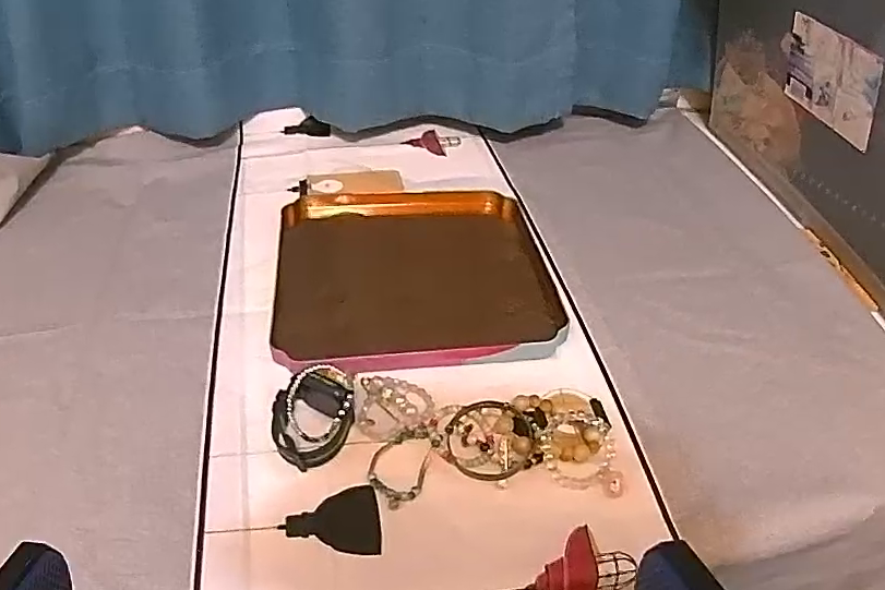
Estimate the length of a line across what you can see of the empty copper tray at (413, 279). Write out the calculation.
Real size ≈ 26.2 cm
Edges: (275, 284), (550, 276)
Size in pixels = √((550 - 275)² + (284 - 276)²) = 275 px
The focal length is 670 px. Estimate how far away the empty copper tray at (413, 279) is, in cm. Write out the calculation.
Distance from the camera = focal length × real size / size in pixels = 670 × 26.2 / 275 = 63.8 cm
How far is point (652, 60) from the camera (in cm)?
77.2
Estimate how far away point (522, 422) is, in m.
0.493
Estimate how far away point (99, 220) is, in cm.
75.0
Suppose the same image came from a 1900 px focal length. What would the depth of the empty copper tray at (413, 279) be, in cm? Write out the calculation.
Distance from the camera = focal length × real size / size in pixels = 1900 × 26.2 / 275 = 181.0 cm
